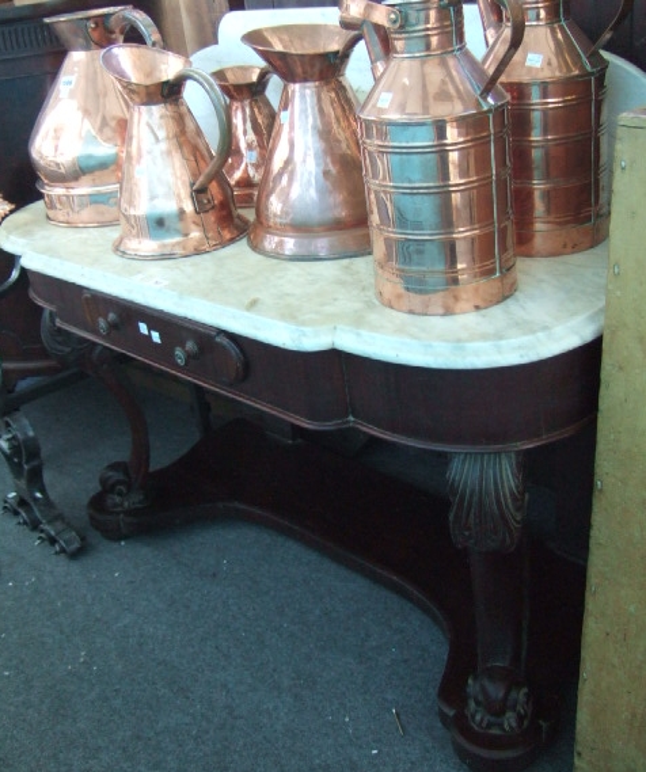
Measured end to end, the small copper jug located at (310,149) is approximately 1 foot.
Out of the small copper jug located at (310,149) and the copper can with handle located at (86,120), the one further from the camera is the copper can with handle.
